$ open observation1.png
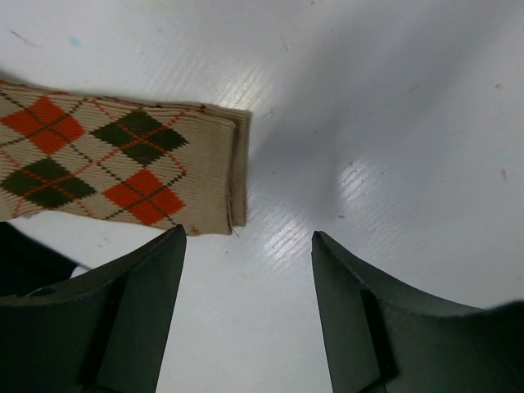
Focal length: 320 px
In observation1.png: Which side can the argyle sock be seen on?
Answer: left
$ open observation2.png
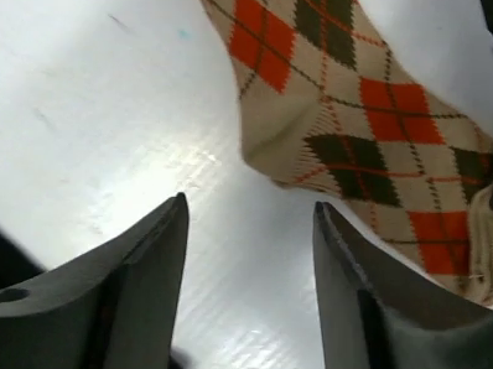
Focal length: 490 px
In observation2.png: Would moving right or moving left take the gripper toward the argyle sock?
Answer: right
